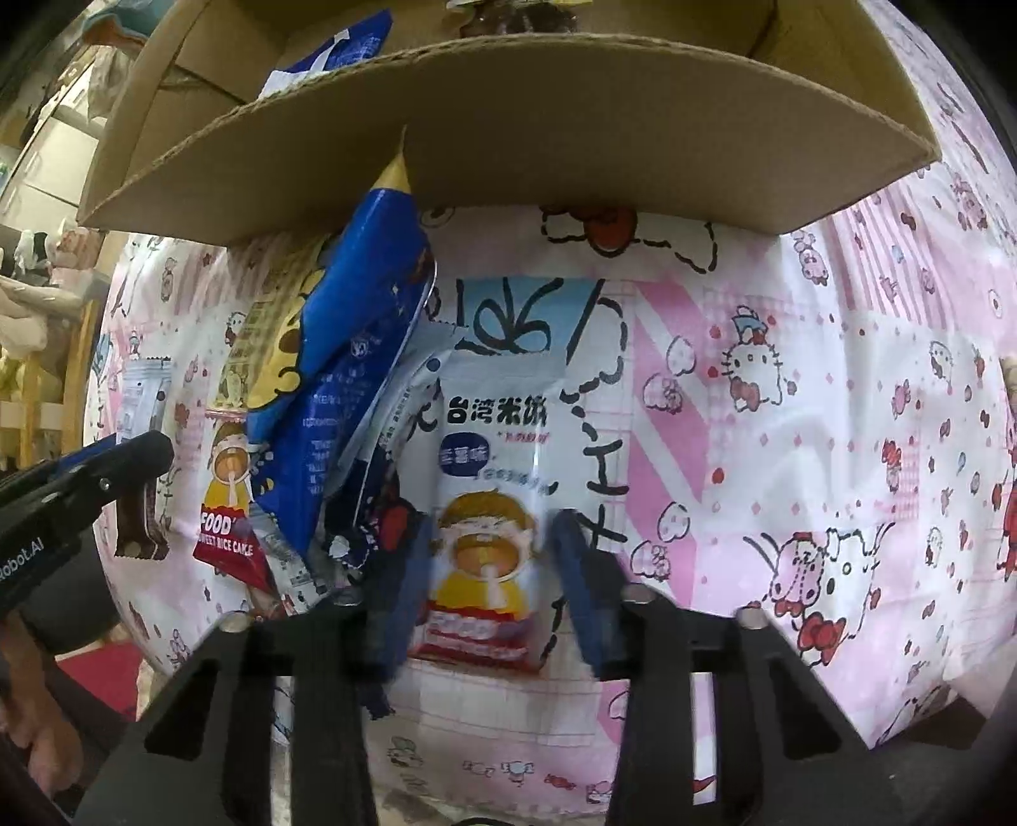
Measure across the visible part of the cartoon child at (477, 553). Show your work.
Physical size: about 2.6 cm
Edges: (442, 551), (529, 556)
Size in the image = sqrt((529 - 442)^2 + (556 - 551)^2) = 87 px
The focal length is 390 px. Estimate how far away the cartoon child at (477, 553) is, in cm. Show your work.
Distance = focal length * physical size / size in the image = 390 * 2.6 / 87 = 11.7 cm
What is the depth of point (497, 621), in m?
0.112
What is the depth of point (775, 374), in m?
0.109
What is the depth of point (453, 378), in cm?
13.2
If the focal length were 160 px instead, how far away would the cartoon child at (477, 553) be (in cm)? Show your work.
Distance = focal length * physical size / size in the image = 160 * 2.6 / 87 = 4.8 cm
